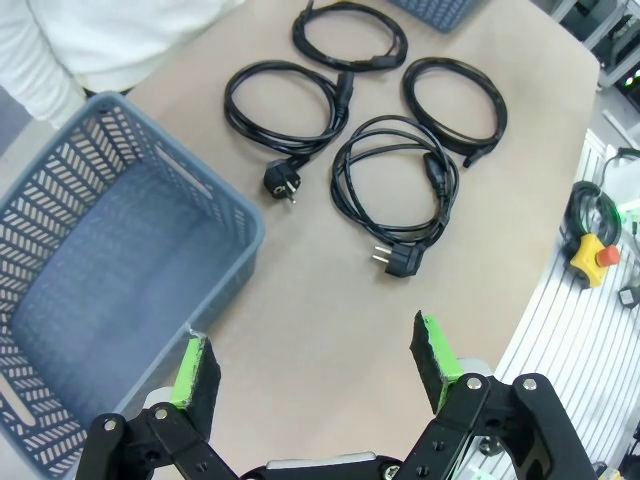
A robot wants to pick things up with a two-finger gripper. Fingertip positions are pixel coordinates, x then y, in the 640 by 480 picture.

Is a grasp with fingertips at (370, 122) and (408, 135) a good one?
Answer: No

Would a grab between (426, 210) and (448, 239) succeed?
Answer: Yes

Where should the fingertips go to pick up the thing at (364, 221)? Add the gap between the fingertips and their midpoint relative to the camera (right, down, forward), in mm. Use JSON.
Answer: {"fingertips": [[425, 210], [450, 231]], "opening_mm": 40, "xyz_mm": [140, -29, 422]}

